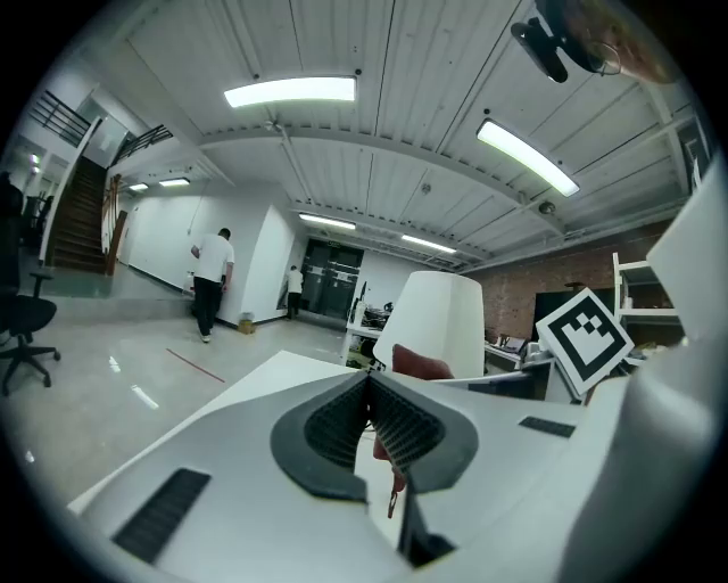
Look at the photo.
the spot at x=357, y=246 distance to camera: 4646 millimetres
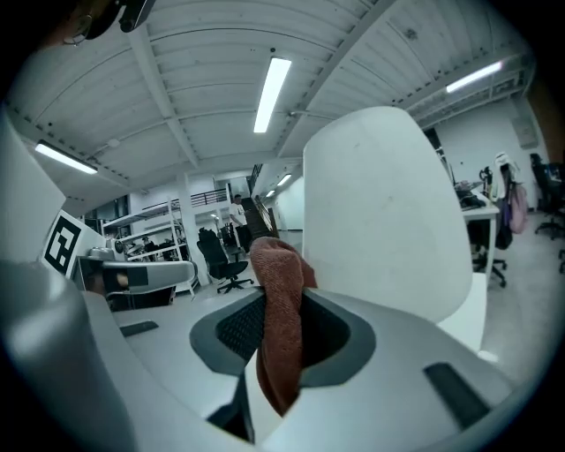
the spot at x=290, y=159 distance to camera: 3504 millimetres
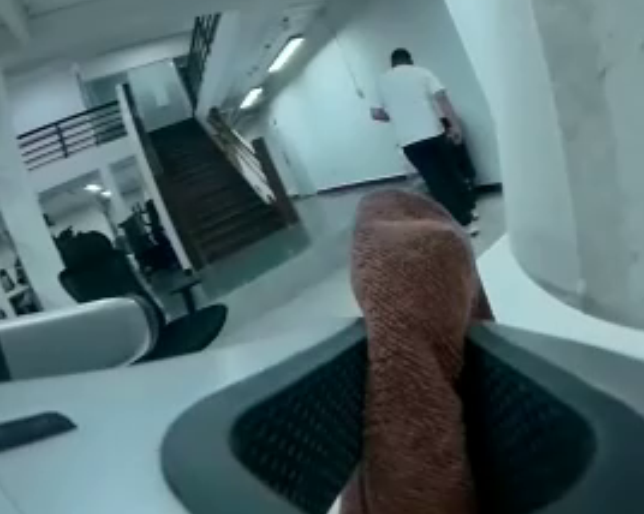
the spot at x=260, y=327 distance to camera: 2911 millimetres
